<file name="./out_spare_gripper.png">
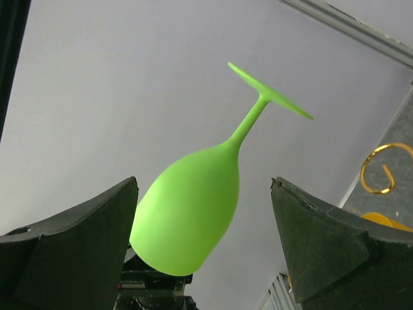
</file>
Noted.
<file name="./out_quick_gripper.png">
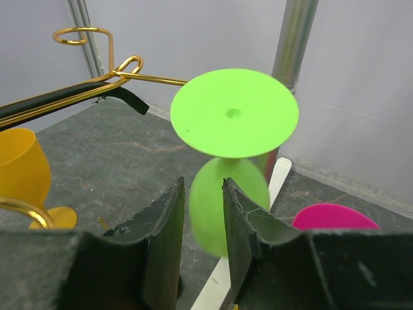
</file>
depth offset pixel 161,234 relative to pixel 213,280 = -10.0 in.
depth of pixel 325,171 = 18.6 in.
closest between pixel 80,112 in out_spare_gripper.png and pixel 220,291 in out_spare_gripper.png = Pixel 80,112 in out_spare_gripper.png.
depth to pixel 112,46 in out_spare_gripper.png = 24.5 in.
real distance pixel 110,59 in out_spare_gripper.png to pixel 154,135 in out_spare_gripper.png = 8.7 in.
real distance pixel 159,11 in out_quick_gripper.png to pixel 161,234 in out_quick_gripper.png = 21.7 in.
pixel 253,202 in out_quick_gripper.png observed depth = 4.0 in.
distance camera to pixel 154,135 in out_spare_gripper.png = 27.2 in.
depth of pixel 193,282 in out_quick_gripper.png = 13.4 in.
